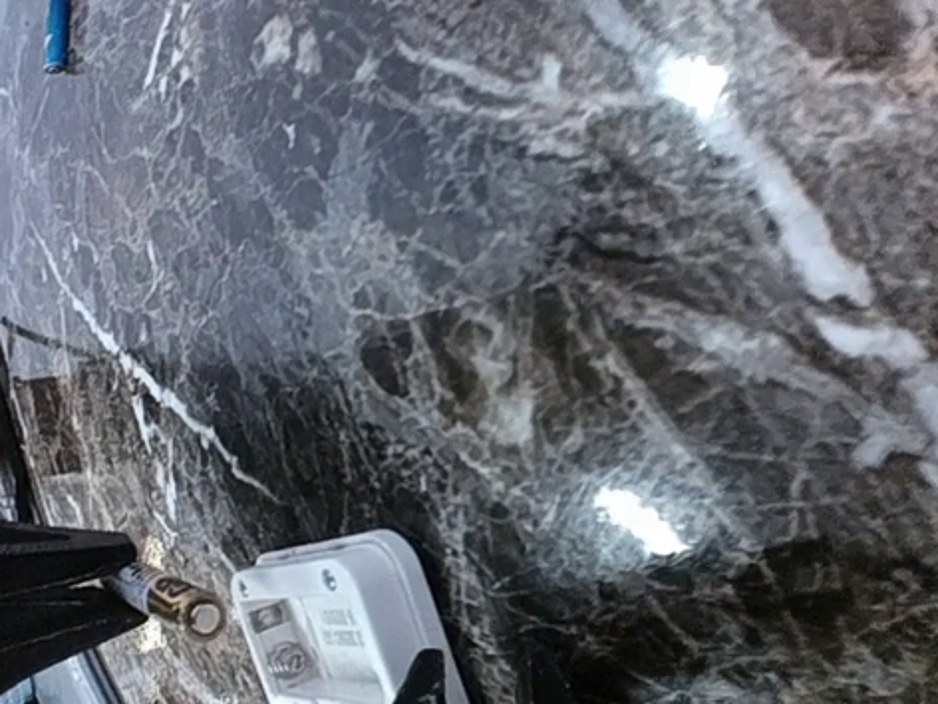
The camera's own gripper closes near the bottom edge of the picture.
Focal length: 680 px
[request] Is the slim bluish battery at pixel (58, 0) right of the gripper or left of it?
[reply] Left
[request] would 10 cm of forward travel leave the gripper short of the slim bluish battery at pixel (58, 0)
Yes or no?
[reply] Yes
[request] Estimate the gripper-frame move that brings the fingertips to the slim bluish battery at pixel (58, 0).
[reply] Left by 19.8 cm, then up by 11.8 cm, then forward by 22.9 cm
